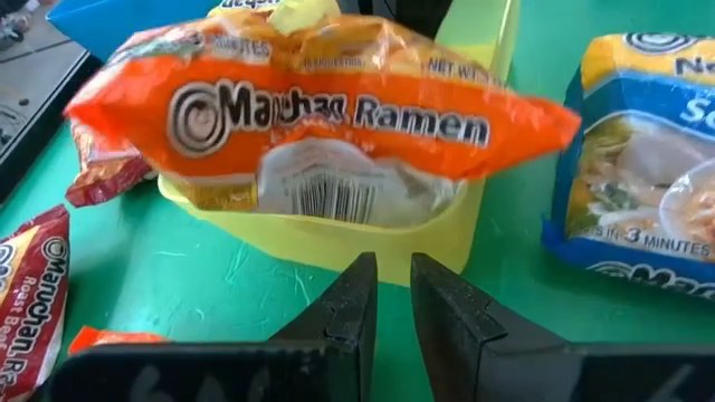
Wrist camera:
Tell me how far the end effector's fingertips are from the yellow bin near <316, 241>.
Options: 48 mm | 201 mm | 98 mm | 23 mm

48 mm

how far in front of the tool tip is the blue bin near <97, 22>, along the approach
Options: 552 mm | 152 mm | 290 mm | 80 mm

290 mm

Should the TCP slide left or right to align with the blue packet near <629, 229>?
Options: left | right

right

Determine whether the blue bin near <97, 22> is positioned to the right of the gripper in the frame.
Options: No | Yes

No

If we only count the gripper's forward direction, how far is the blue packet from the fingertips in millimetres? No need to be exact.

11 mm

